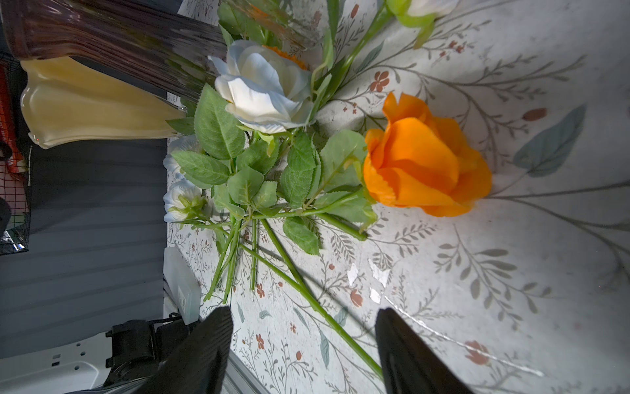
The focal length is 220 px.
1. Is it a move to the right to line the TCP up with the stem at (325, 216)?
Yes
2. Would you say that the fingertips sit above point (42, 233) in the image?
No
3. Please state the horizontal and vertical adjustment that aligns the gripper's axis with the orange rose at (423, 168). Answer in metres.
Right by 0.056 m / up by 0.050 m
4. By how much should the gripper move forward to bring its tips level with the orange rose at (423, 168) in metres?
0.038 m
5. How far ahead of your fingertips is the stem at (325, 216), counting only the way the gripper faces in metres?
0.113 m
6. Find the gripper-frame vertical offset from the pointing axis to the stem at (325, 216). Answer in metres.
Down by 0.023 m
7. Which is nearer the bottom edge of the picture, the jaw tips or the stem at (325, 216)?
The jaw tips
